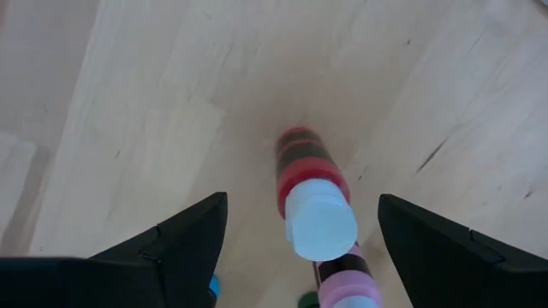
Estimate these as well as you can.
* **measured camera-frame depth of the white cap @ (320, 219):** 10.2 centimetres
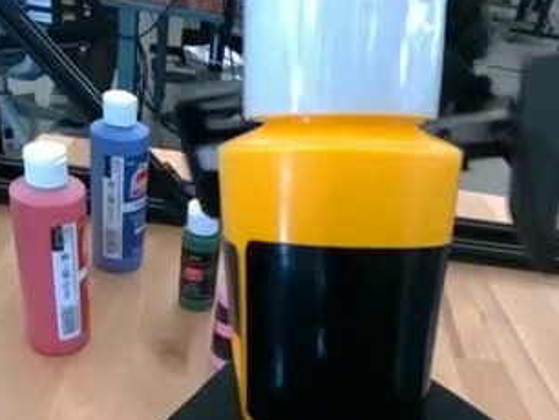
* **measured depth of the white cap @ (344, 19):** 6.8 centimetres
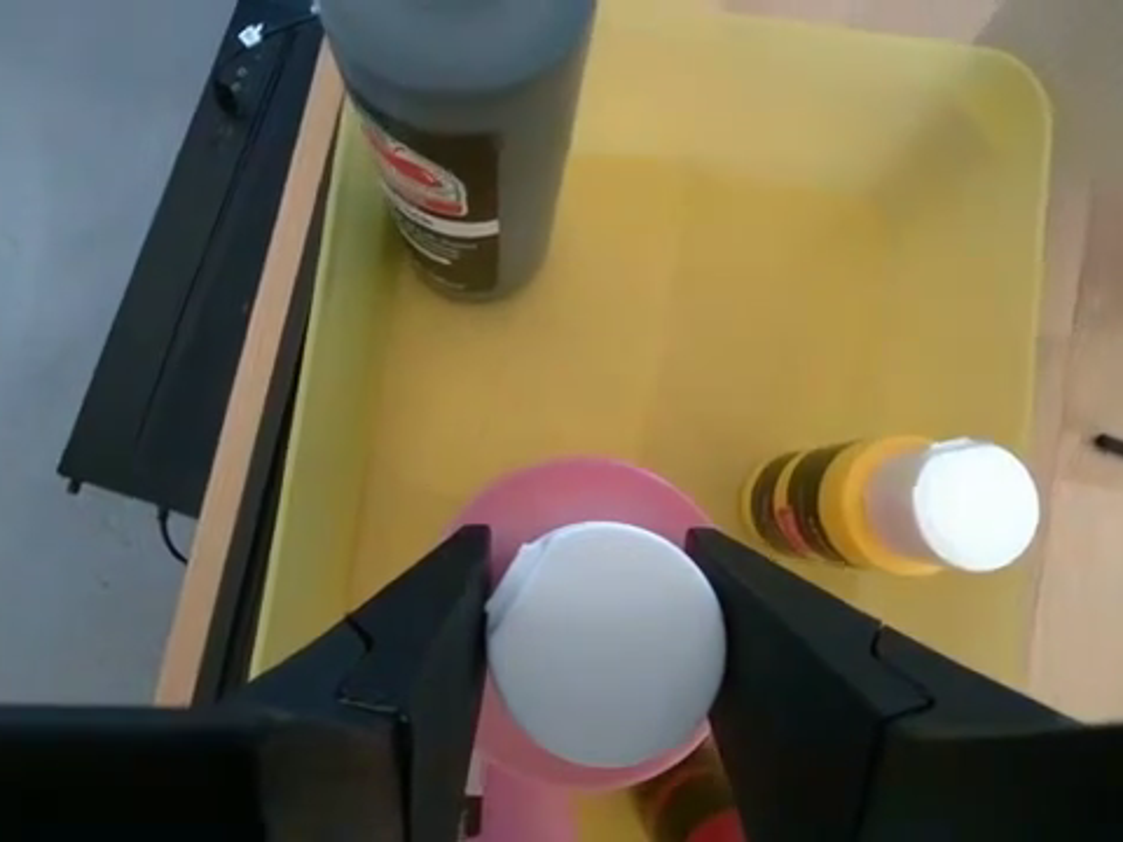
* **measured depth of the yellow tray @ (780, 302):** 25.1 centimetres
